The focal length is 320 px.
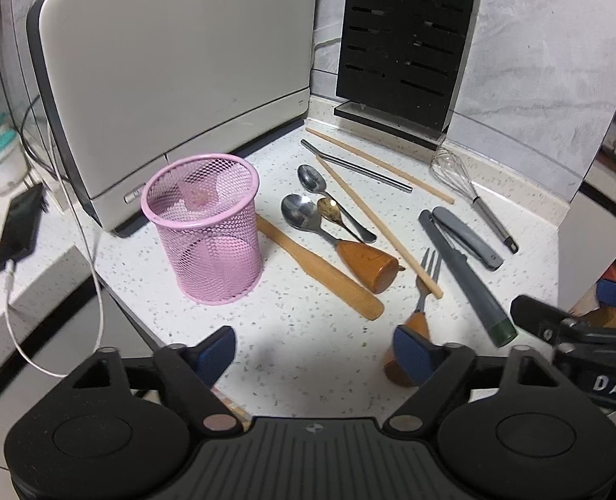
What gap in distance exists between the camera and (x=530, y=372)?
2.96 inches

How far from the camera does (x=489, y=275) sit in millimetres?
300

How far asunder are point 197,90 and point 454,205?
343mm

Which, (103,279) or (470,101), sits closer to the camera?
(103,279)

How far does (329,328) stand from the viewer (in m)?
0.25

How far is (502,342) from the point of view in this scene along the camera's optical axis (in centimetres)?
23.4

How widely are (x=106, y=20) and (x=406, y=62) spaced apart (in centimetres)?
33.8

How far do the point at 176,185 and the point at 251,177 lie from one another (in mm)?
71

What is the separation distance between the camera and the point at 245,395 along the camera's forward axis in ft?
0.70

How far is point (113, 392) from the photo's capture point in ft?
0.21

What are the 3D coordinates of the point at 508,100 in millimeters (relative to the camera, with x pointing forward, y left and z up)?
(323, -265, 200)

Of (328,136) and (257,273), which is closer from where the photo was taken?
(257,273)

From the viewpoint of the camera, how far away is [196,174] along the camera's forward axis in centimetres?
25.4

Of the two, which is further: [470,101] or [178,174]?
[470,101]

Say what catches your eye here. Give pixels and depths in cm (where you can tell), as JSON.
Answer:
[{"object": "pink mesh cup", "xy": [204, 231]}, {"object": "black knife block", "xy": [406, 44], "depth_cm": 31.6}, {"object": "metal straw", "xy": [354, 166], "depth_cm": 41.0}, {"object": "wooden spatula", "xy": [319, 267], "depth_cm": 29.3}, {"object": "white appliance", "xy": [177, 57], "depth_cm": 25.5}, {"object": "small gold spoon", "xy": [332, 210], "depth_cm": 34.2}]

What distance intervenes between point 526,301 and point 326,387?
152 millimetres

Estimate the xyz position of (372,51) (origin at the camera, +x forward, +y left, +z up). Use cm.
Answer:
(34.7, -8.3, 25.8)

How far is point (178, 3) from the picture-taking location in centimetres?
21.4
